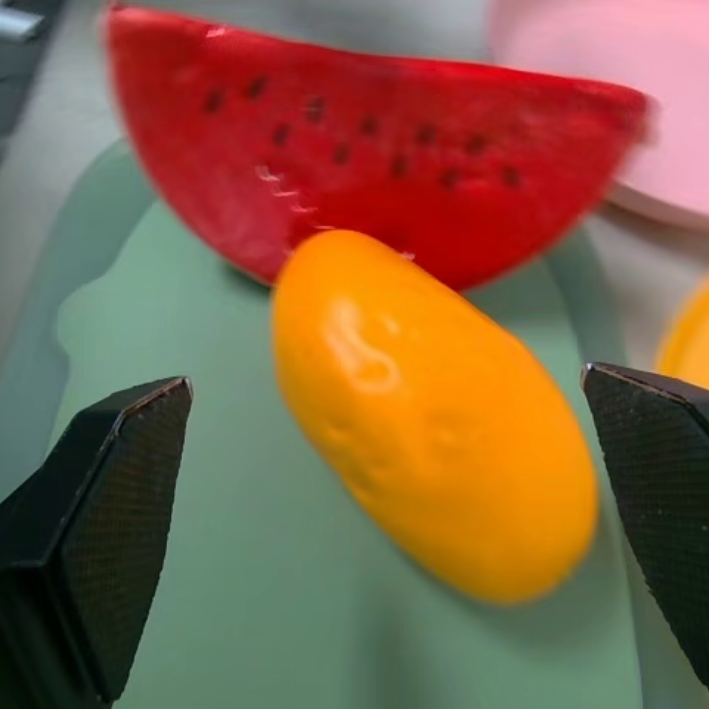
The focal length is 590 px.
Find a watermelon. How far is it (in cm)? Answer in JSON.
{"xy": [273, 141], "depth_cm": 17.7}
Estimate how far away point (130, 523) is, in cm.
7.2
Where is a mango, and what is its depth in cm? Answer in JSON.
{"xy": [440, 421], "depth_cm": 13.2}
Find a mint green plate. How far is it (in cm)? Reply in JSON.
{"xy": [392, 643], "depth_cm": 15.5}
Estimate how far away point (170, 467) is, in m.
0.090
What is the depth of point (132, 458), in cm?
7.3
